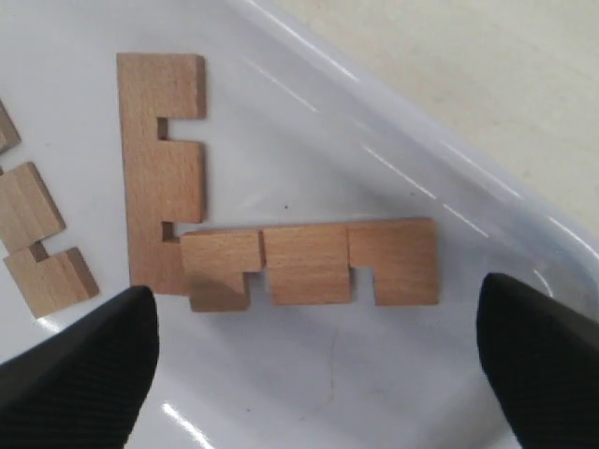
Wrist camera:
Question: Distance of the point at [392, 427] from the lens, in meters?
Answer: About 0.154 m.

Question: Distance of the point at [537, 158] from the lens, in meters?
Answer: About 0.128 m.

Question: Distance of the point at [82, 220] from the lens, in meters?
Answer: About 0.159 m.

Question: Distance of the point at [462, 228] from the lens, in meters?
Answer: About 0.134 m.

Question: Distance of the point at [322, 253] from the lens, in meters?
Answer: About 0.139 m.

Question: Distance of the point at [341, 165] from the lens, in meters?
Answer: About 0.137 m.

